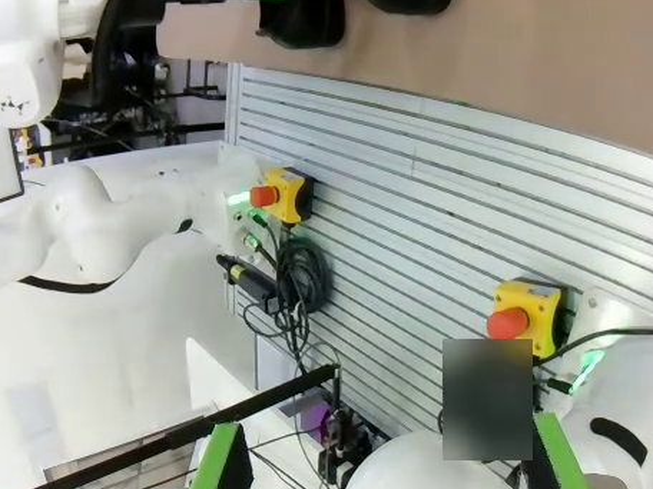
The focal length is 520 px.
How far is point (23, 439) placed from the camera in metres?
1.74

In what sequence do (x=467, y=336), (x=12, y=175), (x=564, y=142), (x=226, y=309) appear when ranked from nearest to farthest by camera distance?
(x=564, y=142), (x=467, y=336), (x=12, y=175), (x=226, y=309)

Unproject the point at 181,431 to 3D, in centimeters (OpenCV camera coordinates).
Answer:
(-18.2, 22.4, 59.5)

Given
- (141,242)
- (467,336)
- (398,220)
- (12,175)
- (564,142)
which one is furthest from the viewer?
(12,175)

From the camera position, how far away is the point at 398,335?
2.729 feet

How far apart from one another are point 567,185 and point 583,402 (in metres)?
0.25

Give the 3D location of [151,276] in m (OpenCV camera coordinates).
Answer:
(-0.679, 0.116, 1.939)

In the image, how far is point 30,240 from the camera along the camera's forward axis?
71.2 cm

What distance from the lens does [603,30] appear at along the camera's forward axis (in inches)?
14.36

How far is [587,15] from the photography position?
371 mm

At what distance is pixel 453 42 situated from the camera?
483mm

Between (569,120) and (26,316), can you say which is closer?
(569,120)

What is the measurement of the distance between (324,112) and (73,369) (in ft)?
5.08

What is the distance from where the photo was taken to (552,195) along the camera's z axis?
0.58m

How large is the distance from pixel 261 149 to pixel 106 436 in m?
1.65

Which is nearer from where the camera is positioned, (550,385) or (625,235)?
(625,235)

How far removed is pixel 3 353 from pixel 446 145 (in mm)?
1705

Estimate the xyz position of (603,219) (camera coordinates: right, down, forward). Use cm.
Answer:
(31.0, -3.2, 53.0)

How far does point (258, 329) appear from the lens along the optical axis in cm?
113.6

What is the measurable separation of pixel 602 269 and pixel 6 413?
79.25 inches

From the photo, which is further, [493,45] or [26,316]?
[26,316]

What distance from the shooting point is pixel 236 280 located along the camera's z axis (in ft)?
3.73

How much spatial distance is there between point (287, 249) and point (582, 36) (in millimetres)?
682
